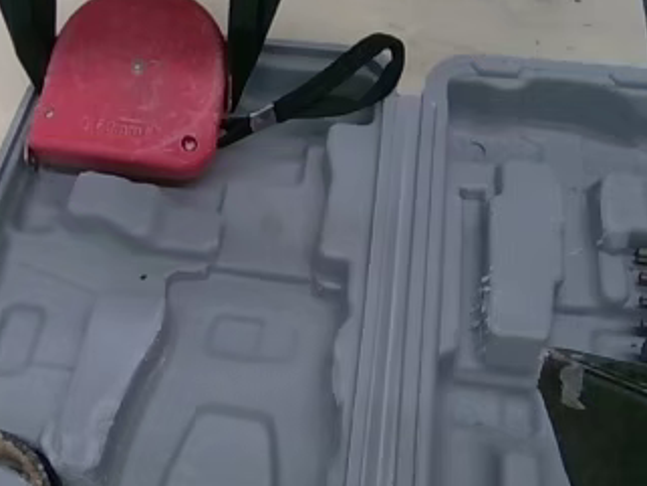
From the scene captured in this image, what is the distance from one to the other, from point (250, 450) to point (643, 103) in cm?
16.5

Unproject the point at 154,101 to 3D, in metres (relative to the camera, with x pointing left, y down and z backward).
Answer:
(0.052, -0.043, -0.241)

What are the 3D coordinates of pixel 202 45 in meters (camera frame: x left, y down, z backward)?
(0.038, -0.061, -0.247)

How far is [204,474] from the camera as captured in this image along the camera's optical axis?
0.639 feet

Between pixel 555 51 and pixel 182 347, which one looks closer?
pixel 182 347

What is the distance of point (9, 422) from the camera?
0.198 metres

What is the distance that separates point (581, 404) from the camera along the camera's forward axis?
0.096m

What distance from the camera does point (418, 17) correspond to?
12.24 inches

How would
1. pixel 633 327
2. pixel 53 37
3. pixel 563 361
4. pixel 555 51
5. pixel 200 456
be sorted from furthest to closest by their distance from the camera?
pixel 555 51 → pixel 53 37 → pixel 633 327 → pixel 200 456 → pixel 563 361

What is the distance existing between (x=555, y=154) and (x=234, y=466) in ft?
0.465

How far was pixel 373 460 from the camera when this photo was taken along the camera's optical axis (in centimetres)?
18.8

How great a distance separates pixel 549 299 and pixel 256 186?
3.61 inches

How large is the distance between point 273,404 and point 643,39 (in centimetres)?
18.9

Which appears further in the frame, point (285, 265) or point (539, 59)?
point (539, 59)

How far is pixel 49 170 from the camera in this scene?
0.814ft

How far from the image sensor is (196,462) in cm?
19.6

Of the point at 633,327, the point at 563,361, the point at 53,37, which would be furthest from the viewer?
the point at 53,37

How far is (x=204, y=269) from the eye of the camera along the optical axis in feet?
0.759

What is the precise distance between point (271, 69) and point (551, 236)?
0.344 feet

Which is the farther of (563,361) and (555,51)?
(555,51)

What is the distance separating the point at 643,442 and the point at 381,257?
140mm

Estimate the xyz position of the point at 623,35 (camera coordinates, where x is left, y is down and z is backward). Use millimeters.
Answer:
(-103, -72, -302)

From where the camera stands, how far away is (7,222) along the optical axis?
0.234m
